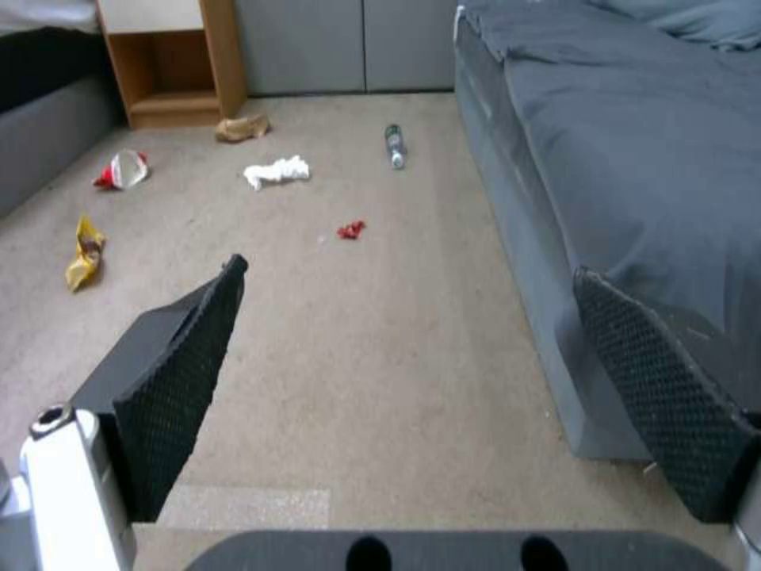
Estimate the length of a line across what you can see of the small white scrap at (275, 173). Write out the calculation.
True size ≈ 18.5 cm
Edges: (247, 180), (308, 165)
Size in the image = √((308 − 247)² + (180 − 165)²) = 63 px
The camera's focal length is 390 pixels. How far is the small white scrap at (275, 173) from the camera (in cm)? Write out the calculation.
Distance from the camera = focal length × true size ÷ size in the image = 390 × 18.5 ÷ 63 = 114.5 cm
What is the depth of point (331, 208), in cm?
104.4
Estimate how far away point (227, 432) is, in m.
0.58
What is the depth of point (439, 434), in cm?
56.3
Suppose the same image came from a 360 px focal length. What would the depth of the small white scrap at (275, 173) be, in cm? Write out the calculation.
Distance from the camera = focal length × true size ÷ size in the image = 360 × 18.5 ÷ 63 = 105.7 cm
